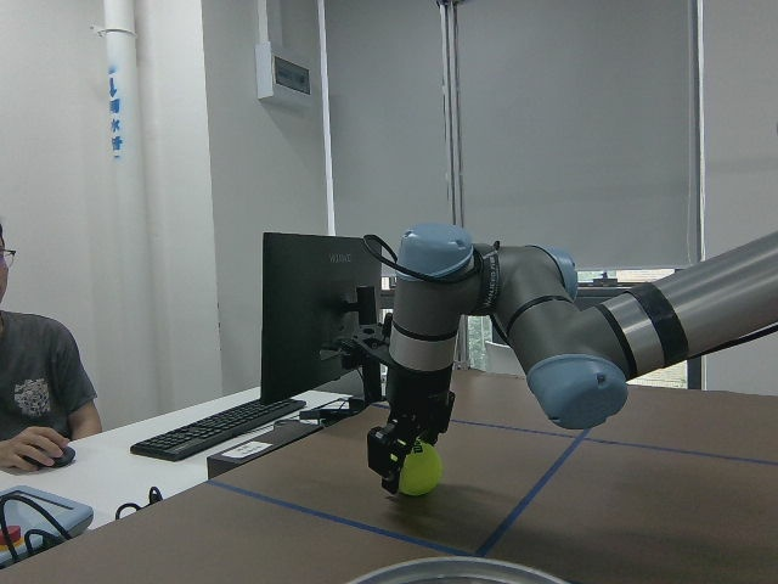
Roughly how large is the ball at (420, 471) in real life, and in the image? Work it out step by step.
True size: about 6.2 cm
Endpoints: (410, 494), (433, 447)
Size in the image = sqrt((433 - 410)^2 + (494 - 447)^2) = 52 px
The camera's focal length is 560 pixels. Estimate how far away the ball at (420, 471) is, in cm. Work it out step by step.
Distance = focal length * true size / size in the image = 560 * 6.2 / 52 = 66.8 cm
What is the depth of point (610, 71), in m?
2.251
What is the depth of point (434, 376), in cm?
61.8
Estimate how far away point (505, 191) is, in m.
2.502
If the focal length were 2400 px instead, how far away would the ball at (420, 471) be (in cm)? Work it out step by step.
Distance = focal length * true size / size in the image = 2400 * 6.2 / 52 = 286.2 cm
